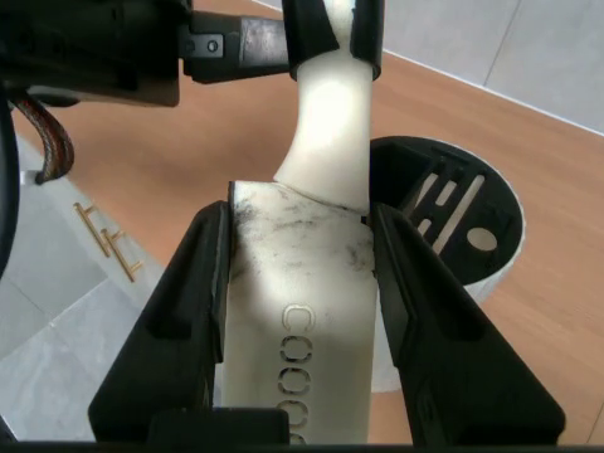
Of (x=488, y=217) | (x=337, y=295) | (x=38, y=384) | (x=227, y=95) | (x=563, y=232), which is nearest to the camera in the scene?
(x=337, y=295)

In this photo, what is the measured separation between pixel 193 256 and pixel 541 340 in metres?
0.468

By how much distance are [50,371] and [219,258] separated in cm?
144.9

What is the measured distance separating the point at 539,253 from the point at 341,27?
0.501 meters

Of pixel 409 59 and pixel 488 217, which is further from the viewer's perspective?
pixel 409 59

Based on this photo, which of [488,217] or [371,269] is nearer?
[371,269]

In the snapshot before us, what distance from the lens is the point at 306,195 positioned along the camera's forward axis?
4.89 inches

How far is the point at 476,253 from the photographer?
28.7 centimetres

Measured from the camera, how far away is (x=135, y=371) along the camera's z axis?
72mm

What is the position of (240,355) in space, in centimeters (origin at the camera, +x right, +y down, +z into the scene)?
(-1.8, 3.8, 12.0)

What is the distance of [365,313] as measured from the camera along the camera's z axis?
124 millimetres

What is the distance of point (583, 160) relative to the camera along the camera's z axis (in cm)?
63.0

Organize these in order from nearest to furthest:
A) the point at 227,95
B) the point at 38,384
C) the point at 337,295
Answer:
the point at 337,295 → the point at 227,95 → the point at 38,384

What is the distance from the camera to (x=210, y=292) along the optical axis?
0.093 meters

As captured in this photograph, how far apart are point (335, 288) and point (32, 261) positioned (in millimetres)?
1234

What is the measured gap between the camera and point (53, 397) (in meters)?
1.197

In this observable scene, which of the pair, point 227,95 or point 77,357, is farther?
point 77,357

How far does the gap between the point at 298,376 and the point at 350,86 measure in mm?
87

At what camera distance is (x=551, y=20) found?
2.034ft

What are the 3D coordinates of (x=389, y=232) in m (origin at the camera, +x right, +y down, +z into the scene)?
(0.024, 0.002, 0.116)

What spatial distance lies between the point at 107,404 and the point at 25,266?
49.48 inches

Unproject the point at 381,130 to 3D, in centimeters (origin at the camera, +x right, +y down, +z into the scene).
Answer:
(12.6, -15.4, 66.9)

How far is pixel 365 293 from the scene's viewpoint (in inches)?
4.87
